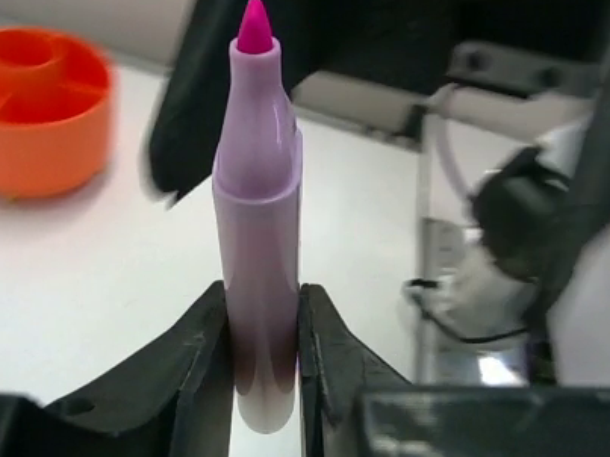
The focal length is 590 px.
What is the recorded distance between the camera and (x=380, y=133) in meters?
0.763

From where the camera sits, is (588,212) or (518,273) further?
(518,273)

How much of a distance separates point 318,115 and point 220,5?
2.098 ft

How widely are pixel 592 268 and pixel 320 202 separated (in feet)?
0.982

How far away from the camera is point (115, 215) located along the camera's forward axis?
528mm

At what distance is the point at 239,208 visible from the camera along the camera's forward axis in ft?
0.305

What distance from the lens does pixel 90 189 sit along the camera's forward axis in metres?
0.541

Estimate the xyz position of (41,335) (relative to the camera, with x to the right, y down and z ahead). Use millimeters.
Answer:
(-195, 79, 430)

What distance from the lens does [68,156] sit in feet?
1.592

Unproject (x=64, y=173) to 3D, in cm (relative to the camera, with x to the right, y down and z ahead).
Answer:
(-20.4, -4.7, 49.4)

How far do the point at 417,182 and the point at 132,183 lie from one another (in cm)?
31.1

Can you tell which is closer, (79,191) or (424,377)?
(424,377)

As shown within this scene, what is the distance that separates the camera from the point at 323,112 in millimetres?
783

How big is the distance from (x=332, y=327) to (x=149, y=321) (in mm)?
377

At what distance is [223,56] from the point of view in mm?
117

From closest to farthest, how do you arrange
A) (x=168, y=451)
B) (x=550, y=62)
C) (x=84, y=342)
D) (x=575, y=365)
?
(x=168, y=451), (x=550, y=62), (x=84, y=342), (x=575, y=365)

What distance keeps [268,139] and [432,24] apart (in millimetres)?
90

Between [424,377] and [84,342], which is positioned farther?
[424,377]

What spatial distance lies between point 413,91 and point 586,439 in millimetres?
146

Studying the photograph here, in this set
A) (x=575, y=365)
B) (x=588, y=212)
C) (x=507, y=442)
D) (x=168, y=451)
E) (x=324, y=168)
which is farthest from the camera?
(x=324, y=168)

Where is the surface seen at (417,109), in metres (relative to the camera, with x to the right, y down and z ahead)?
(0.143, -0.152, 0.764)

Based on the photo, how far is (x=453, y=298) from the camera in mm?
511

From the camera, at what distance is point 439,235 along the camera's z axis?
60.6cm
